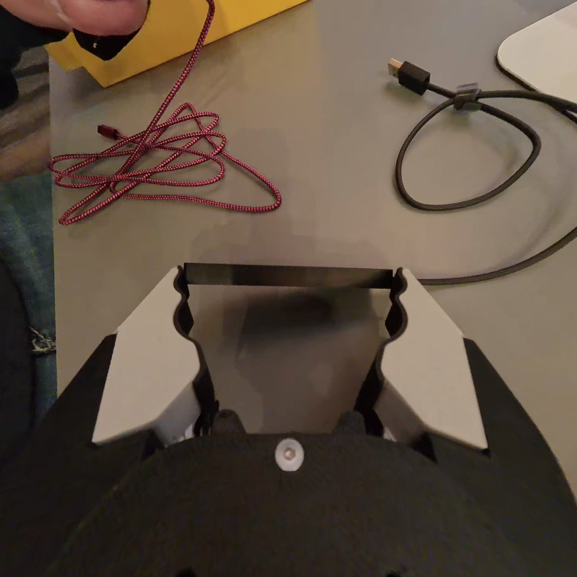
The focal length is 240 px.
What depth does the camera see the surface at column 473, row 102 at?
17.9 cm
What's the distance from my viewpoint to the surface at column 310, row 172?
19.6 cm
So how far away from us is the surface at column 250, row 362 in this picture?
15.4 cm
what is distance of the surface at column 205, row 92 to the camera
25.3 cm
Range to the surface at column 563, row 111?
17.2 cm
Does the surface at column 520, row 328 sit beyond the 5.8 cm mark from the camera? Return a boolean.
true
